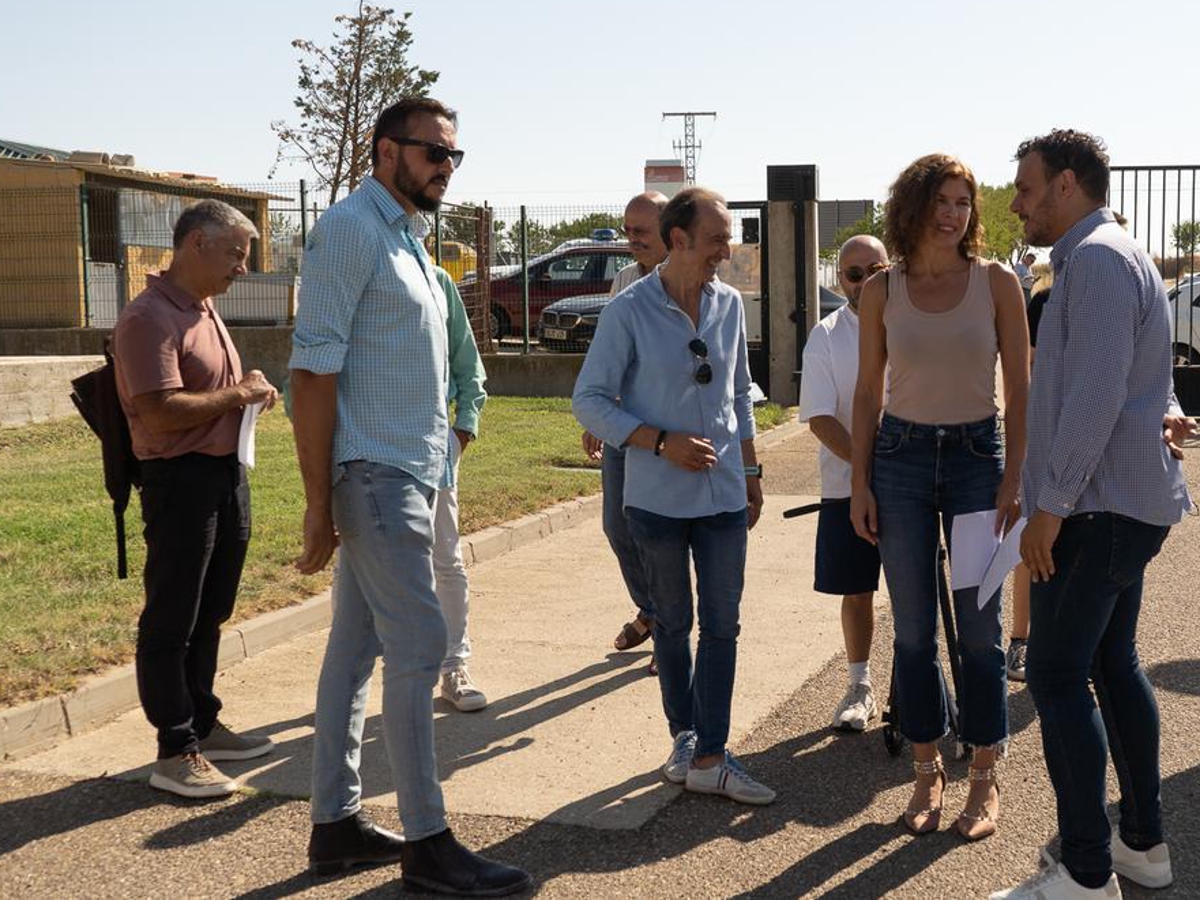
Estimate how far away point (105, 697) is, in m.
5.445
